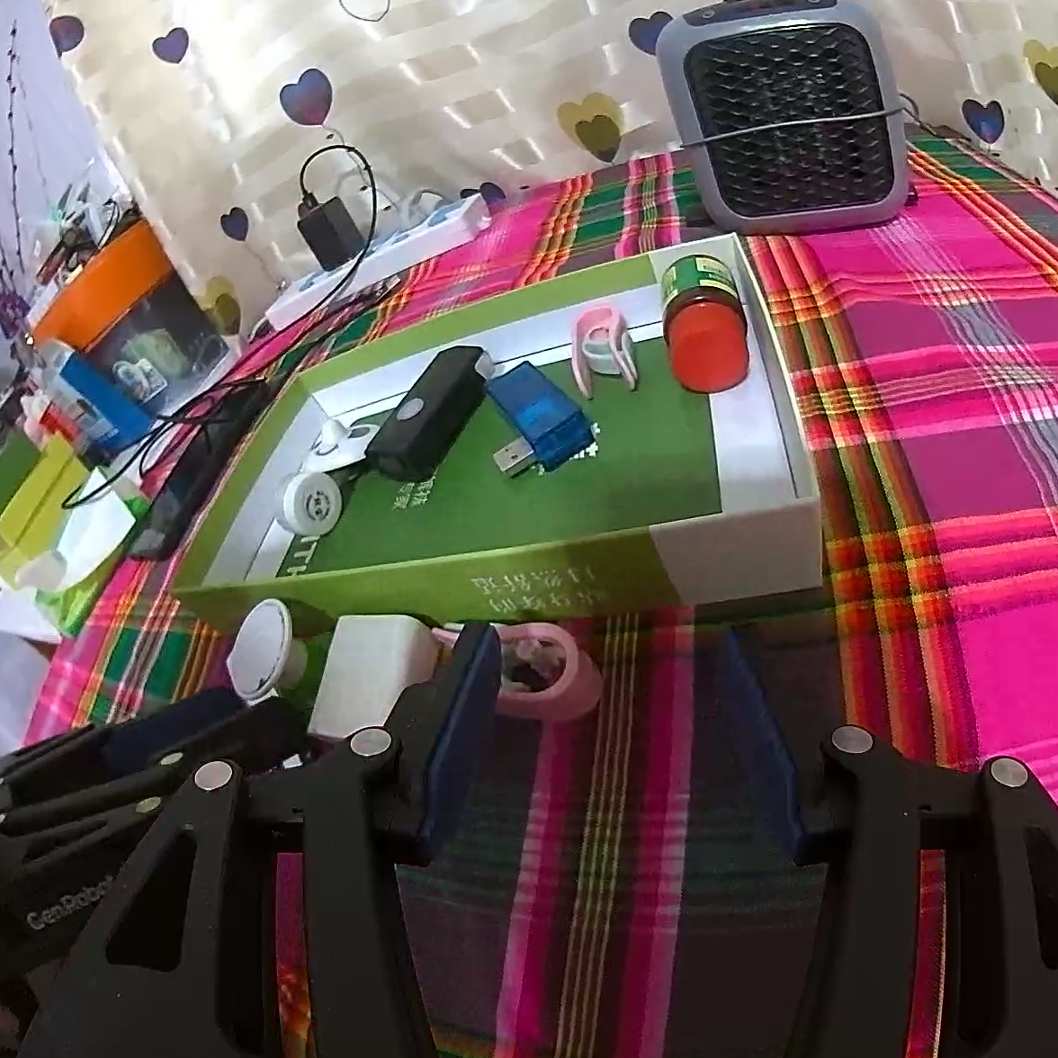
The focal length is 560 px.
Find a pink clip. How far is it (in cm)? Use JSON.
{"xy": [601, 331], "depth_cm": 21.9}
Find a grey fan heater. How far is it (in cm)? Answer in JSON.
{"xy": [756, 67], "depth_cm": 19.5}
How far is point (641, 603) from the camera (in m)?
0.14
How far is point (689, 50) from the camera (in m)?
0.20
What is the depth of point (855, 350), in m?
0.19
